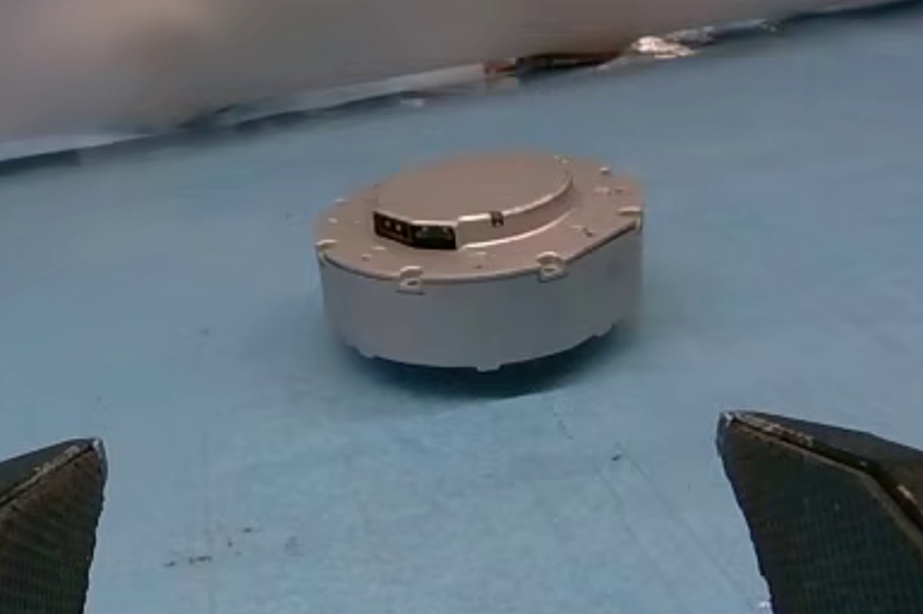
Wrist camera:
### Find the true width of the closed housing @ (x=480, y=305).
roughly 9.2 centimetres

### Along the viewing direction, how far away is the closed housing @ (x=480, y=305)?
roughly 25.5 centimetres

